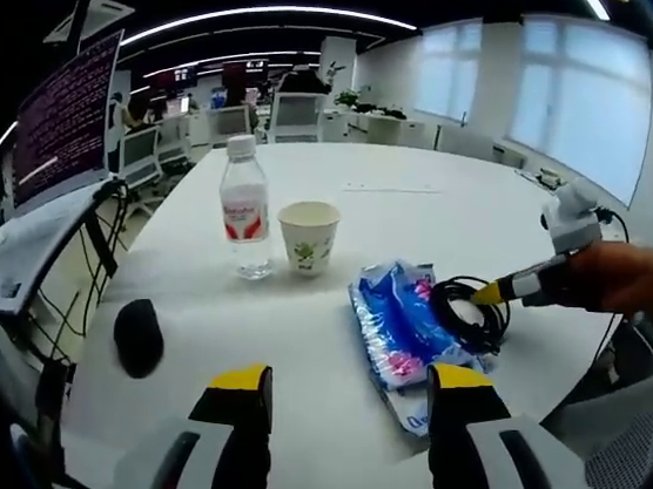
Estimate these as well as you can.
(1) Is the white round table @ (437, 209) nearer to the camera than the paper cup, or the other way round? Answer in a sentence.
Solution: Of the two, the paper cup and the white round table, the one nearest the camera is the paper cup.
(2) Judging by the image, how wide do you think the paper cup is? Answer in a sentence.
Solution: The real-world width of the paper cup is close to 6.0 cm.
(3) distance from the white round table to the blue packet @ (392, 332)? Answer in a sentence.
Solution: Going straight from the white round table to the blue packet covers 40.6 cm.
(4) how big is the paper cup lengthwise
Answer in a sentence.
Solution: At full length, the paper cup measures close to 9.6 cm.
